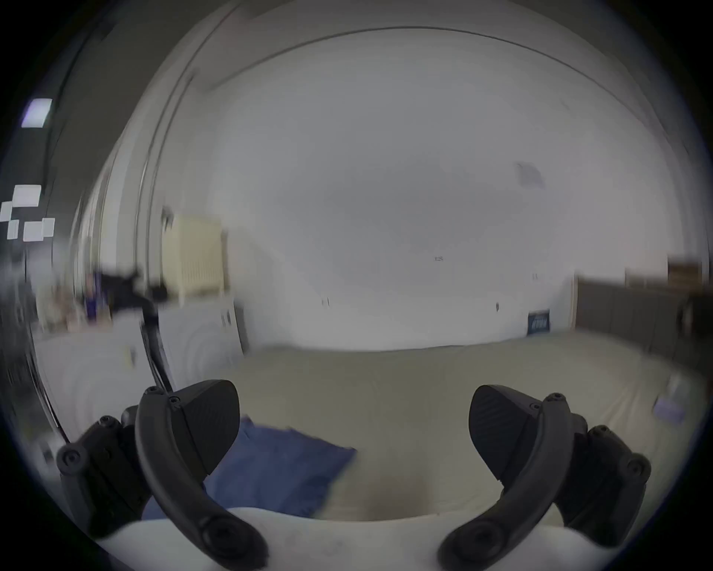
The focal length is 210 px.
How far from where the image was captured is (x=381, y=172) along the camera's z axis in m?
1.060

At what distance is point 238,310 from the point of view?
1371mm

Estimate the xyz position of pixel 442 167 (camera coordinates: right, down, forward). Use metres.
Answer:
(0.471, -0.653, 0.983)

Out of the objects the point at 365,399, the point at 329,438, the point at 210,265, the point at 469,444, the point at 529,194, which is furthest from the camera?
the point at 210,265

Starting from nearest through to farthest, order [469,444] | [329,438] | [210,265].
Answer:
[469,444], [329,438], [210,265]

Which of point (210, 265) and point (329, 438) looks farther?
point (210, 265)

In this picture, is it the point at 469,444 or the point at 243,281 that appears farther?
the point at 243,281

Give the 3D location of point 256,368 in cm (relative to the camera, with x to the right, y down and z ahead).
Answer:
(-53.4, 44.0, 98.8)

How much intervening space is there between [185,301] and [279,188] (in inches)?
35.30

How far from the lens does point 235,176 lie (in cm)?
126.0

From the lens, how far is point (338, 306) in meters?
1.193

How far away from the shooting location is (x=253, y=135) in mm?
1195

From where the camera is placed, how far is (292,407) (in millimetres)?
628

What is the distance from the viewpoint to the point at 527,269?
938 millimetres

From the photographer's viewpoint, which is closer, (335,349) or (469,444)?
(469,444)

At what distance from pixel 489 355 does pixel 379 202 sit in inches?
36.93

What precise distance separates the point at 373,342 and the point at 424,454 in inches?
31.64

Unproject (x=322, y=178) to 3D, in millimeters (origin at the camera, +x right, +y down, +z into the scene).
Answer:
(-201, -636, 1131)

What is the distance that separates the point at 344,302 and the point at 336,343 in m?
0.256

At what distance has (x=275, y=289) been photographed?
50.27 inches

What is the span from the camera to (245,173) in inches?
48.72

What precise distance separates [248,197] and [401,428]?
1526 mm

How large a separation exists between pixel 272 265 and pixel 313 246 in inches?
12.18
